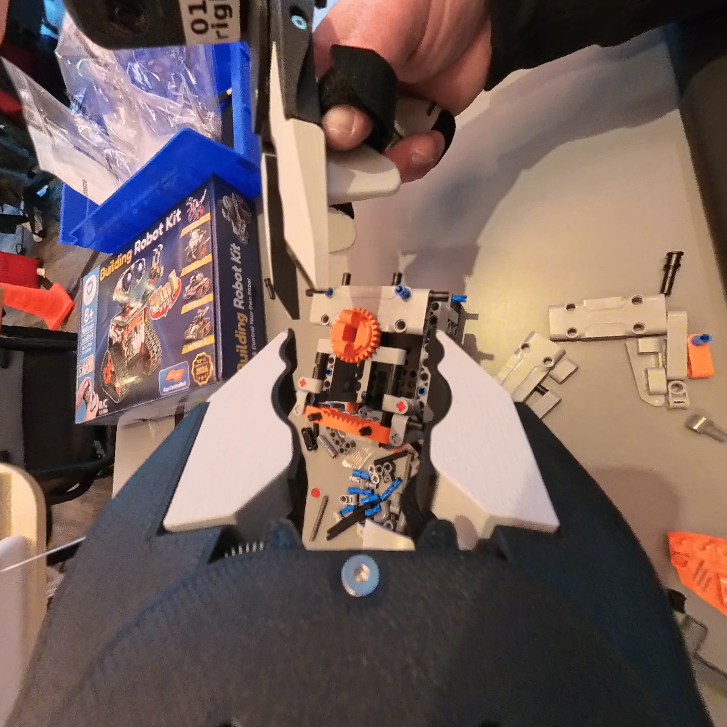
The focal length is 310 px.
Q: Is the point at (251, 520) at less than 0.2 metres from the camera? Yes or no?
A: Yes.
Q: Estimate the camera's range to the point at (542, 149).
A: 0.219 metres.
Q: how far away is the point at (581, 283) from the camera in this shot
A: 0.199 metres.
Q: Give the depth of the point at (391, 364) relative to the camera.
A: 0.157 metres.
Q: Which of these is closer to the viewer: the point at (333, 387) or the point at (111, 215)?
A: The point at (333, 387).
